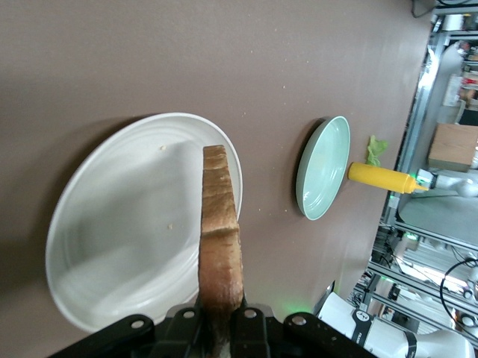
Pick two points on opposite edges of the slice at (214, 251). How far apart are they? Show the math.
Real size ≈ 1.7 cm
Edge pixels: (199, 251), (240, 251)
Apparent size = 240 - 199 = 41 px
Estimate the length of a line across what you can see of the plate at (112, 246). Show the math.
Real size ≈ 19.4 cm
Edge pixels: (83, 330), (196, 116)
Apparent size = √((196 - 83)² + (330 - 116)²) = 242 px
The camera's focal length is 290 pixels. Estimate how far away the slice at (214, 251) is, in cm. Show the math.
Depth = focal length · real size / apparent size = 290 · 1.7 / 41 = 12.0 cm
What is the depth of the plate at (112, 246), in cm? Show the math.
Depth = focal length · real size / apparent size = 290 · 19.4 / 242 = 23.2 cm
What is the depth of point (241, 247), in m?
0.42
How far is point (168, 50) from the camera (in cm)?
24.0
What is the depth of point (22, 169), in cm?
18.1
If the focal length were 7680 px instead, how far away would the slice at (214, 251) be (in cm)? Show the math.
Depth = focal length · real size / apparent size = 7680 · 1.7 / 41 = 318.4 cm
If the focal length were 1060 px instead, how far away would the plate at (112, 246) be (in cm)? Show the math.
Depth = focal length · real size / apparent size = 1060 · 19.4 / 242 = 85.0 cm
